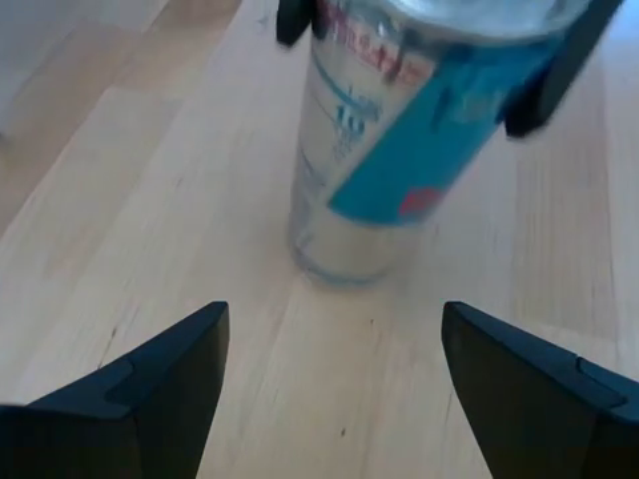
As for the can at (382, 173) and pixel (32, 144), the farther away is pixel (32, 144).
Between pixel (256, 406) and pixel (234, 23), the more distant from the lens is pixel (234, 23).
As for pixel (199, 450) and pixel (17, 378), the farther away is pixel (17, 378).
For pixel (408, 245) versus pixel (397, 155), the deeper object is pixel (408, 245).
